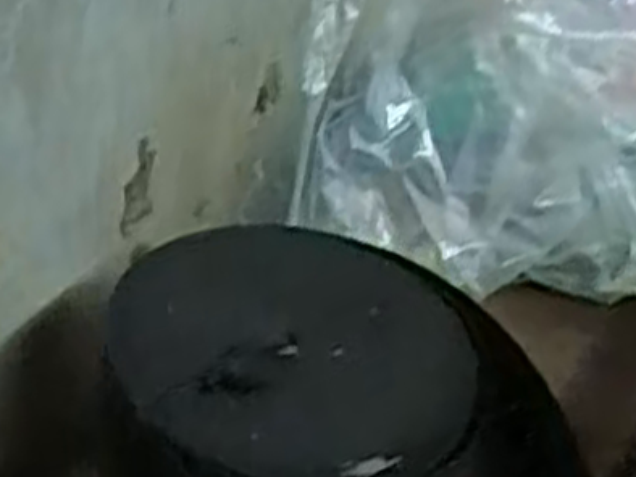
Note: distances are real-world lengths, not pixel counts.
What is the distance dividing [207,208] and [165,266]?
0.545 ft

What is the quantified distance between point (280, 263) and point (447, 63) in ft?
0.71

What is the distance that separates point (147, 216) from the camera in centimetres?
83.1

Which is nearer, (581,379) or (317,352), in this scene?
(317,352)

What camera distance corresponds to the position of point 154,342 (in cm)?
69.8

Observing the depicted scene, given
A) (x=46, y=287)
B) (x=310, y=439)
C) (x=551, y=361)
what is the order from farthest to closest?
(x=551, y=361)
(x=46, y=287)
(x=310, y=439)

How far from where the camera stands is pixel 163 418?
66.4cm

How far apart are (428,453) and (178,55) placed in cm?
33.2

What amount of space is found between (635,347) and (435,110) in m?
0.20

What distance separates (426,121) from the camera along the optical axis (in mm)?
871

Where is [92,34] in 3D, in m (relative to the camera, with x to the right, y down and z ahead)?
(-0.126, -0.114, 0.702)

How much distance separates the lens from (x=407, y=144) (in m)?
0.84

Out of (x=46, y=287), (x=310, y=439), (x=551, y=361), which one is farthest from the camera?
(x=551, y=361)

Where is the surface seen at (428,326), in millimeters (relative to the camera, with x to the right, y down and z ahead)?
(62, 50, 723)

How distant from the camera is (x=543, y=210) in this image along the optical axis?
2.845ft

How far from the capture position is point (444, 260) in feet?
2.77

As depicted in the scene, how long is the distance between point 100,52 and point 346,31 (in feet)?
0.51

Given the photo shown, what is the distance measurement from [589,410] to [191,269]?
276 millimetres

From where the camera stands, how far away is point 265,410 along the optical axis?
670 mm

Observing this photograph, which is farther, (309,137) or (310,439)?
(309,137)

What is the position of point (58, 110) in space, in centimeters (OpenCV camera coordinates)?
(-14.8, -7.3, 71.2)

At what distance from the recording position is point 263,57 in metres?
0.91

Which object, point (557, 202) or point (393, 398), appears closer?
point (393, 398)
